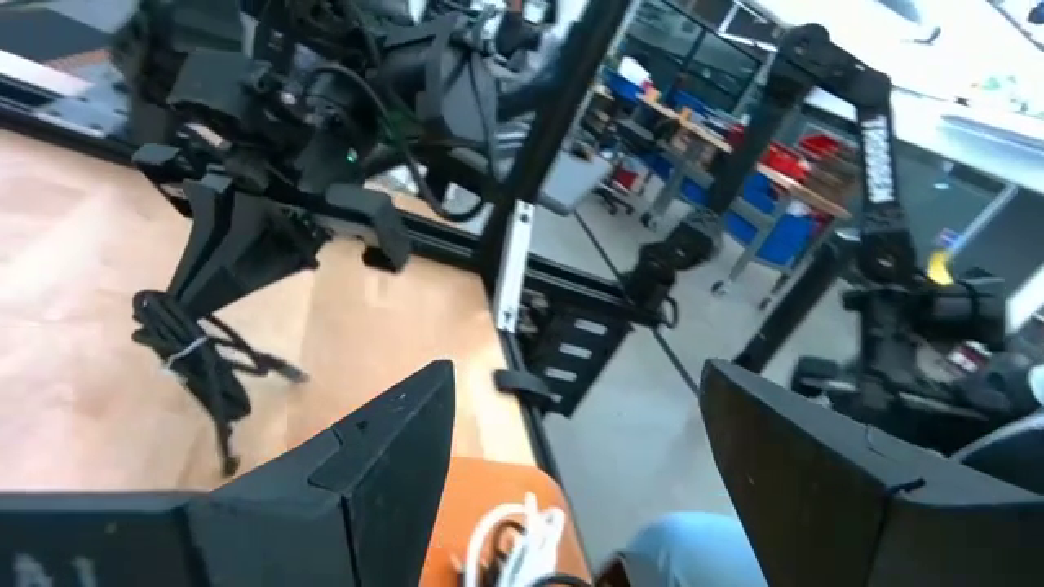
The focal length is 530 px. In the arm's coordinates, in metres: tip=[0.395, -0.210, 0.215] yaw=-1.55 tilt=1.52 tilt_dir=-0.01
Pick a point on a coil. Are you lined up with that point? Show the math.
Coil: at (185, 353)
Spot straight below the gripper: below the image
Offset right in the image ≈ -0.125 m
Offset up in the image ≈ 0.119 m
Image right, in the arm's axes = (cos(yaw), sin(yaw)) = (cos(-1.55), sin(-1.55)) = (0.021, -1.000)
Image up, in the arm's axes = (-sin(yaw), cos(yaw)) = (1.000, 0.021)
Move = offset right × image right + offset up × image up = -0.125 × (0.021, -1.000) + 0.119 × (1.000, 0.021) = (0.116, 0.127) m
Target = tip + move = (0.395, -0.210) + (0.116, 0.127) = (0.511, -0.083) m
Length of the move = √(0.116² + 0.127²) = 0.172 m
Lined up (within 0.02 m)? 0.172 ≥ 0.02, so no
